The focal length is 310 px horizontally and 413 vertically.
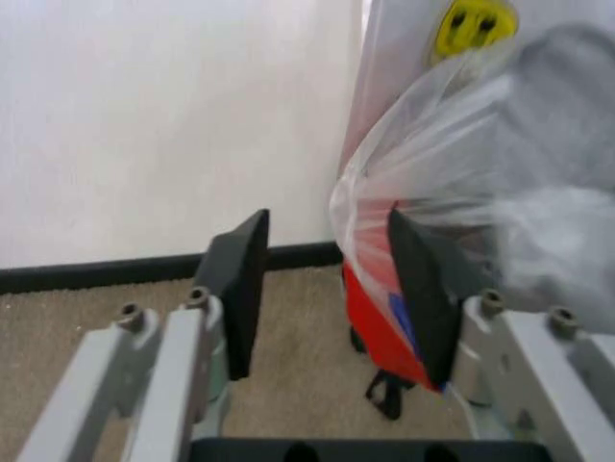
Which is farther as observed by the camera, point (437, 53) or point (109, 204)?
point (109, 204)

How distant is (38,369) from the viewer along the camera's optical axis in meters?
0.510

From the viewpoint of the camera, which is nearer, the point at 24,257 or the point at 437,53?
the point at 437,53

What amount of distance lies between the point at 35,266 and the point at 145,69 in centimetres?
37.9

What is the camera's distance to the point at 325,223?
589 mm

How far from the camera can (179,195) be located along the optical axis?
1.642 ft

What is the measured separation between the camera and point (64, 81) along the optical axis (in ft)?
1.227

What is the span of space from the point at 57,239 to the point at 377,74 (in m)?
0.542

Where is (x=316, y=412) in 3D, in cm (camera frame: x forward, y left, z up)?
(50.6, -1.8, -21.9)

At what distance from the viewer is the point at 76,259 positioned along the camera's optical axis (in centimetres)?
54.9

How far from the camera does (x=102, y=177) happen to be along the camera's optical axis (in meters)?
0.459

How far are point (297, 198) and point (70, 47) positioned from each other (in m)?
0.337

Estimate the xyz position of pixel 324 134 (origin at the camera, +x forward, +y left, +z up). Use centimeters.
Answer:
(47.1, -2.8, 11.1)

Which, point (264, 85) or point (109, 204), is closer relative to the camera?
point (264, 85)

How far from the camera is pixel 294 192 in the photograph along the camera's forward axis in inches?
20.86

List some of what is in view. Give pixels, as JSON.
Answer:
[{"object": "red base band", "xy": [371, 319]}]

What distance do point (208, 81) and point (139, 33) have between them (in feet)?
0.272

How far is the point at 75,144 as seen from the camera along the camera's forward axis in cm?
42.3
